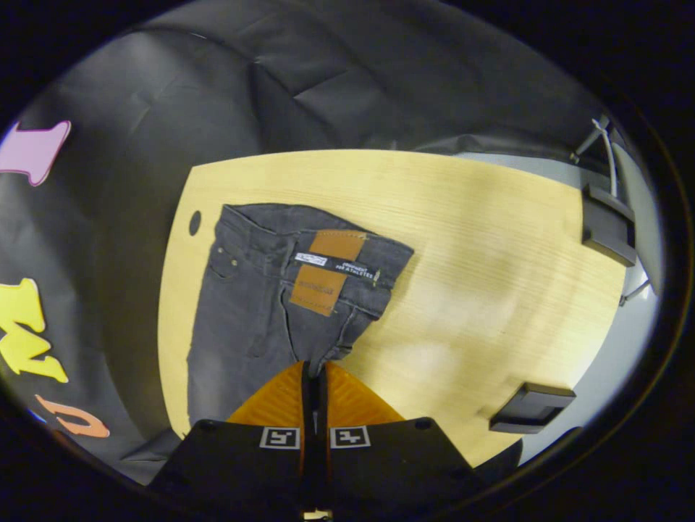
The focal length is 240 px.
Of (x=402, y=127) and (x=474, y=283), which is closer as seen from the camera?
(x=474, y=283)

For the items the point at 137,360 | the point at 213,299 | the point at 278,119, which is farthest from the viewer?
the point at 278,119

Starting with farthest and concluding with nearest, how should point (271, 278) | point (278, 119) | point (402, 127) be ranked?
point (402, 127) > point (278, 119) > point (271, 278)

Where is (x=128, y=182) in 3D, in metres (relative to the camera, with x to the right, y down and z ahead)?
(-0.470, -0.208, 0.315)

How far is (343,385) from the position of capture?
0.109 meters

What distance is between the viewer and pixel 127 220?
0.340 meters

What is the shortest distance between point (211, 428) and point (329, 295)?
161mm

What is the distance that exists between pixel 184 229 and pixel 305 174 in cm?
34.0

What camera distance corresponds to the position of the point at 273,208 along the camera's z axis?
0.886 feet

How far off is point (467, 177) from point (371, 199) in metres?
0.096

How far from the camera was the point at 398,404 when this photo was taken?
18.0cm

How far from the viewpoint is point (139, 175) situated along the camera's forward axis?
1.098 ft

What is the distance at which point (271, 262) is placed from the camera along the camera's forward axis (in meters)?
0.257

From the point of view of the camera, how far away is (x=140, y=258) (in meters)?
0.389

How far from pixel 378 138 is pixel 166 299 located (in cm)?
96.4

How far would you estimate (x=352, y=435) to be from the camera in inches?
2.38

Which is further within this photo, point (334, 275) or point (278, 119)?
point (278, 119)

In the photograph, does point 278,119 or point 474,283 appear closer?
point 474,283

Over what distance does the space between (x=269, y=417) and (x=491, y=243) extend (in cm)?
19.8

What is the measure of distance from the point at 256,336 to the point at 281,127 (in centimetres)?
68.3

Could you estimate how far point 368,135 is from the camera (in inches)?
31.85

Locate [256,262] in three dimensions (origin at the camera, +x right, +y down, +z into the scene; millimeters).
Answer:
(-110, 1, 270)

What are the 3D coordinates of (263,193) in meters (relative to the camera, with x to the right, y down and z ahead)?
(-0.114, -0.107, 0.298)
